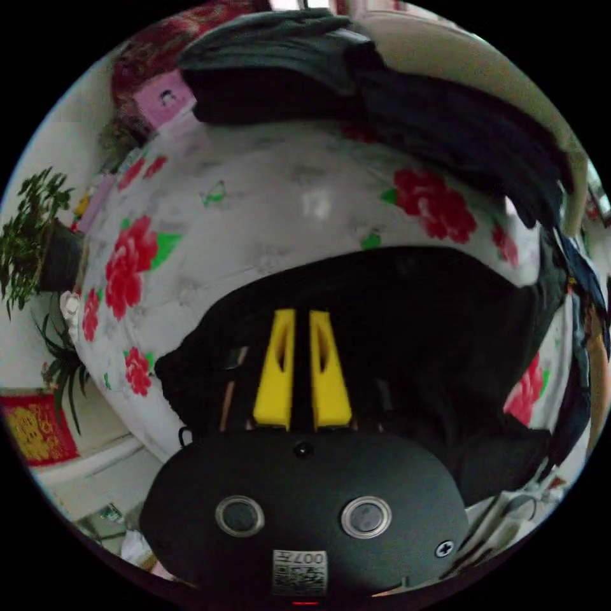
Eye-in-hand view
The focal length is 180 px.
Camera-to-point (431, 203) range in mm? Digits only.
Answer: 195
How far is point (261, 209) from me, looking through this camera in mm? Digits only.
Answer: 208
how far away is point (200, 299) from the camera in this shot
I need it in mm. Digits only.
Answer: 200
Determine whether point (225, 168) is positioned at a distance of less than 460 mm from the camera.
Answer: Yes.
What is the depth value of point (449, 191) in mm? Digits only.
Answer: 196
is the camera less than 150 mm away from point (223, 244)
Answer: No.
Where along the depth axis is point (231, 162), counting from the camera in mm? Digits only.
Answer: 224
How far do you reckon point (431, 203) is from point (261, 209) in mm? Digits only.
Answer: 239
